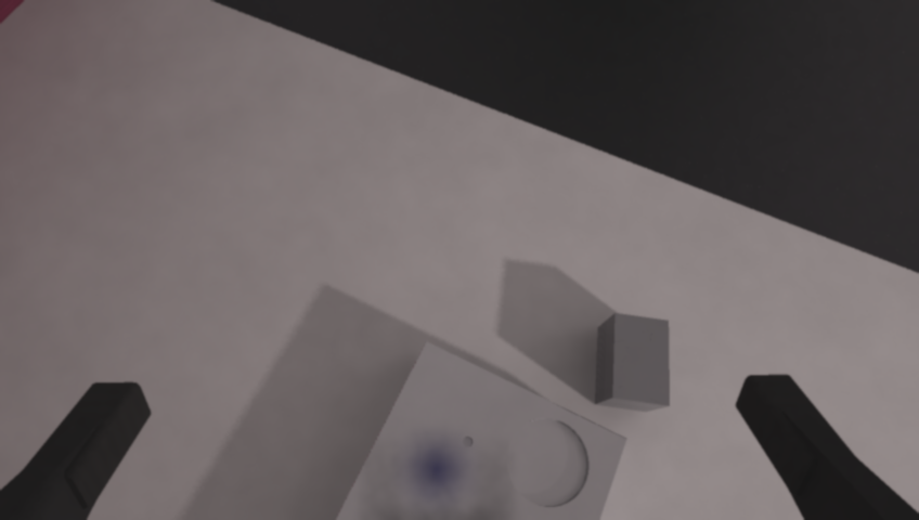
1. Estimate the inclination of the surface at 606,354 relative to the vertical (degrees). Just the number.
0
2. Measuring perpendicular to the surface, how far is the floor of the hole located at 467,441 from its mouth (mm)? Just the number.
7
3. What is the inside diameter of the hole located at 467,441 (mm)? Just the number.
6
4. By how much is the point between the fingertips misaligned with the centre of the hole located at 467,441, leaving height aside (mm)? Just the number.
16
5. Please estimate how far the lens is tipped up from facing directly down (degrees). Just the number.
21
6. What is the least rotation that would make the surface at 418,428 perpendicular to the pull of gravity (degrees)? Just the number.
0
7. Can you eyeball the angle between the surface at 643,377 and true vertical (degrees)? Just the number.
90
